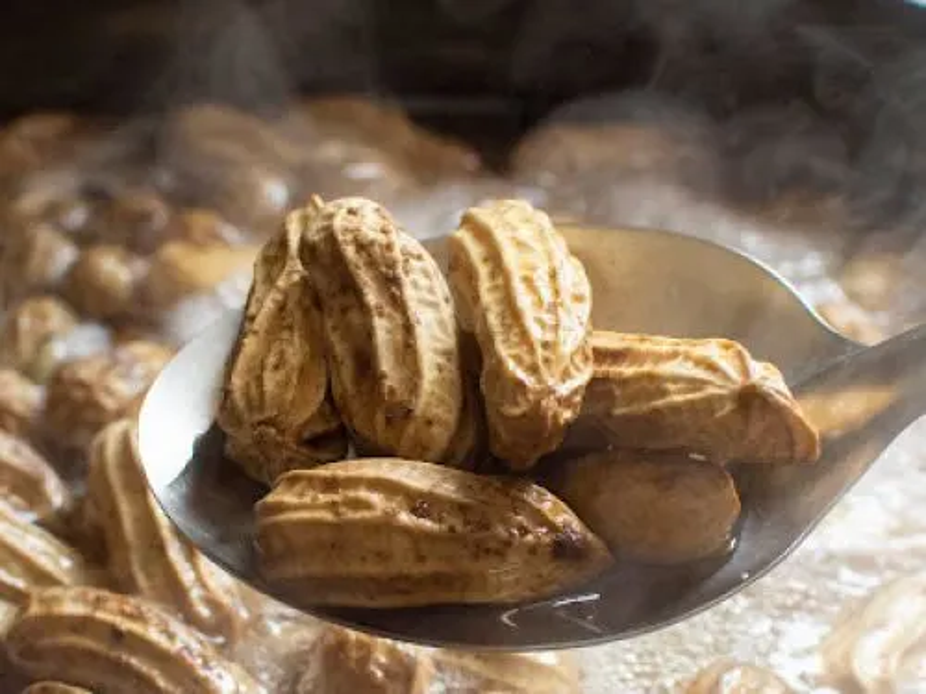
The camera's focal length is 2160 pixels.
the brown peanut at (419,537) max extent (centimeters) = 4
